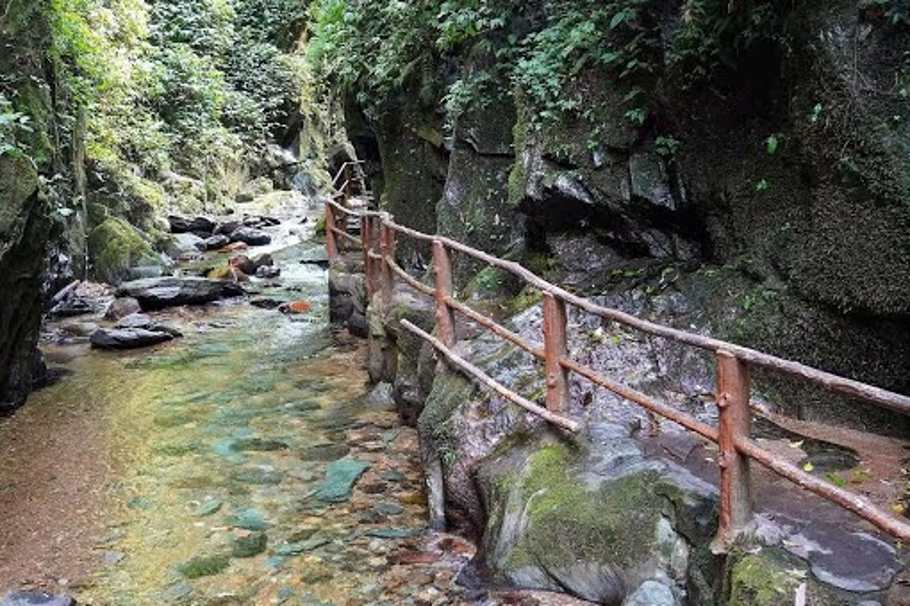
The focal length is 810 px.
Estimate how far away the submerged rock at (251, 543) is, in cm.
603.1
